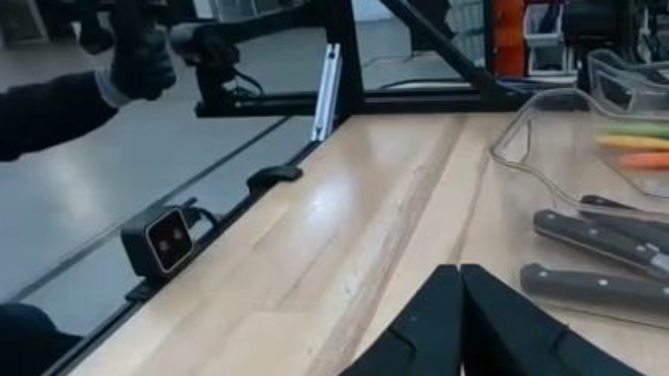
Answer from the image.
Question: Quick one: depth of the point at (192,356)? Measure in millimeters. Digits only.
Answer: 327

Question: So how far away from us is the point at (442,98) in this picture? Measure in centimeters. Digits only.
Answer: 68.9

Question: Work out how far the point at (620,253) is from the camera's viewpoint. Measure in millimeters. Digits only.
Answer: 336

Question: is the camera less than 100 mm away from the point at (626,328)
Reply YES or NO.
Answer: NO

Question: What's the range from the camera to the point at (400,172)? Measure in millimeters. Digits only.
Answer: 522

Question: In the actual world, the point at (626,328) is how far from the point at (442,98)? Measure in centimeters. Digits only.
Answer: 45.4

